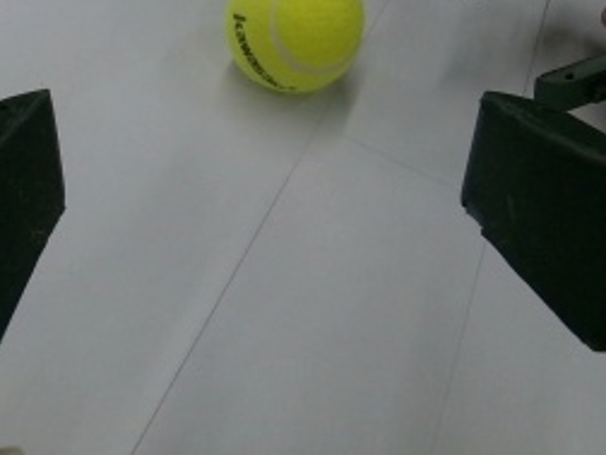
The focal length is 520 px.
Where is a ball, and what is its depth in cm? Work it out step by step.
Pixel: (294, 22)
Endpoints: (227, 21), (364, 21)
Size in the image = 364 - 227 = 137 px
Real size ≈ 6.3 cm
Distance = focal length · real size / size in the image = 520 · 6.3 / 137 = 23.9 cm
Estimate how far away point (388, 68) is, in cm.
29.5
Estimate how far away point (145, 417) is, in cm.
17.9
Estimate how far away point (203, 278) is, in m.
0.211
